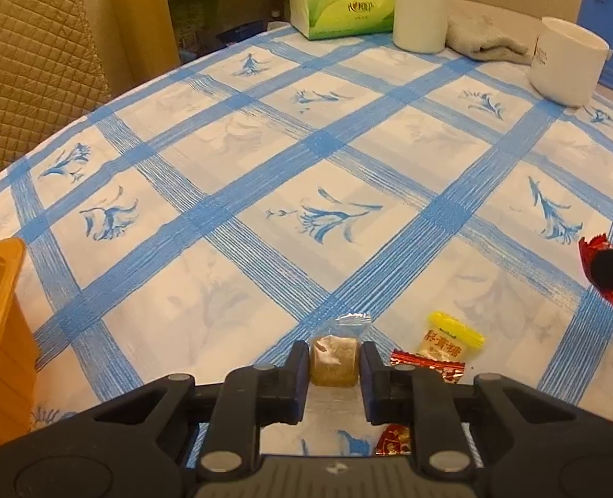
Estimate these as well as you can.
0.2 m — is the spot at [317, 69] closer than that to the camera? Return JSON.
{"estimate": false}
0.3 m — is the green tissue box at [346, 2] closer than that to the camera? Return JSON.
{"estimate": false}
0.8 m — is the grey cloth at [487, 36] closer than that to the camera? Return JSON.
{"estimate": true}
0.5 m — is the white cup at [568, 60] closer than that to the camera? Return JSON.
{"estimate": true}
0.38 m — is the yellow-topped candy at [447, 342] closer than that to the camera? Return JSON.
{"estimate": true}
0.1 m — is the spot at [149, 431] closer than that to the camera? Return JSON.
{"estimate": true}
